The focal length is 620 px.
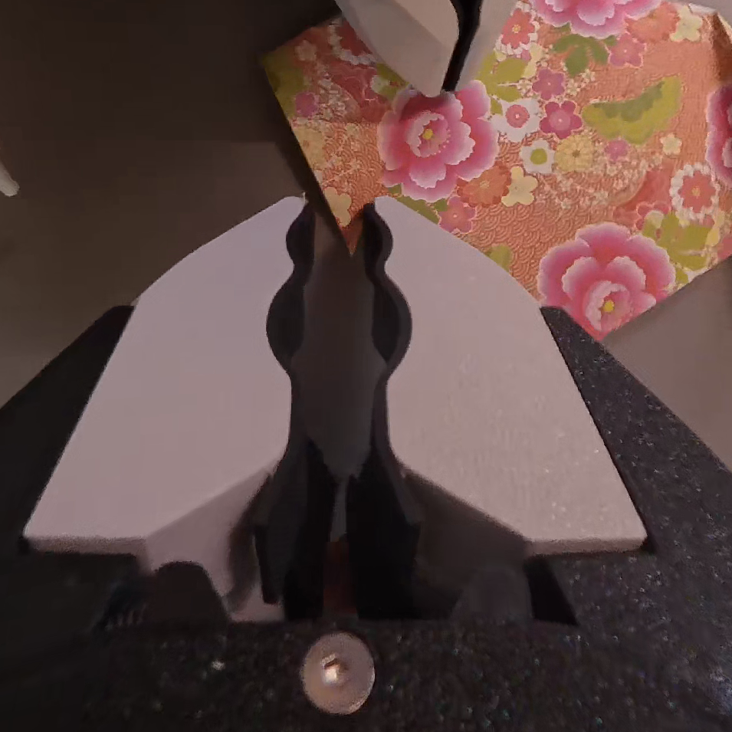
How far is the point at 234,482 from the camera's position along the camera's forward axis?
0.072 metres

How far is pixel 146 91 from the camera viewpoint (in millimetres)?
140

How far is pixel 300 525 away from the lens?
0.485 feet

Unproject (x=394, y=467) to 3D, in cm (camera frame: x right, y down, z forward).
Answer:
(0.3, 1.1, 7.5)

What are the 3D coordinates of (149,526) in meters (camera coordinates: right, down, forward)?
(-0.023, 0.016, 0.068)

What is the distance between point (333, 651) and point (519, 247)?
10.8 centimetres

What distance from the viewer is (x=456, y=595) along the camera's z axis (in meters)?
0.148

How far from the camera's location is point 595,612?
0.064 metres

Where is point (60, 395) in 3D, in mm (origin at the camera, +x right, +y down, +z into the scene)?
(-39, 3, 80)

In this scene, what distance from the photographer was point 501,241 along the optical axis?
144 mm

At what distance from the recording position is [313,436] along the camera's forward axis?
14.7 cm

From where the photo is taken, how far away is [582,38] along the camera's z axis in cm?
14.0

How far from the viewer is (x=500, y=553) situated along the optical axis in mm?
70
